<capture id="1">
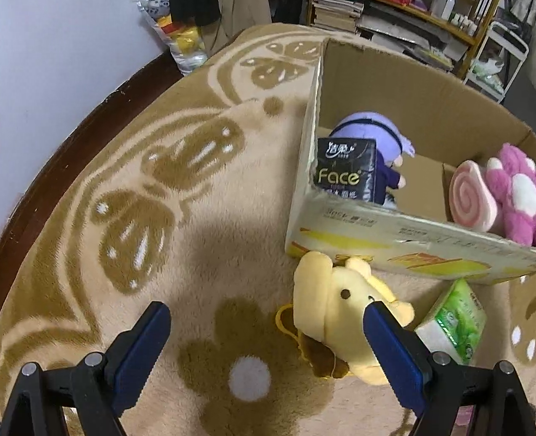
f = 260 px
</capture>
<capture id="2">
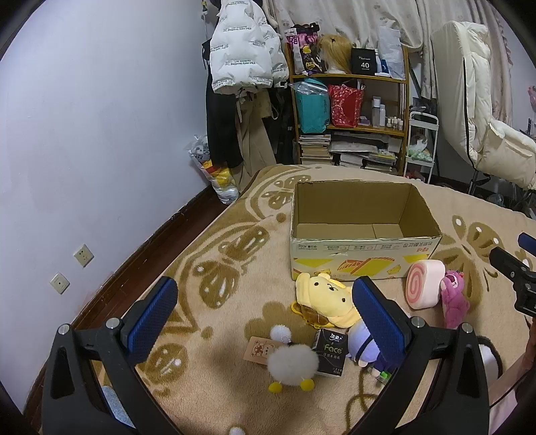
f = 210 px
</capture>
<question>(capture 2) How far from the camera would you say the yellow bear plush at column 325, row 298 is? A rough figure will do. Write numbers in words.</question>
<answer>Twenty-seven centimetres</answer>
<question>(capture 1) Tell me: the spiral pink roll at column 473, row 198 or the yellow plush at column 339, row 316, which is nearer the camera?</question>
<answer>The yellow plush</answer>
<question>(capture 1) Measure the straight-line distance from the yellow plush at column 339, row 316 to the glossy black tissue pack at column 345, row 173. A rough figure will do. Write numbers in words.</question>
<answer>Nine centimetres</answer>
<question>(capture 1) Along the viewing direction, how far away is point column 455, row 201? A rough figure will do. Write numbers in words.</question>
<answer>Twenty-one centimetres</answer>
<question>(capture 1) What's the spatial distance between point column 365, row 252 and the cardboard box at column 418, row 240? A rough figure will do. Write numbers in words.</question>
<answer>Four centimetres</answer>
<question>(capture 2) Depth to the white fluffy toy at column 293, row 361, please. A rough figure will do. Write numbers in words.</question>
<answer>Twenty centimetres</answer>
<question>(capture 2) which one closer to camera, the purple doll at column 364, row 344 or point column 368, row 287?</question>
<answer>Point column 368, row 287</answer>
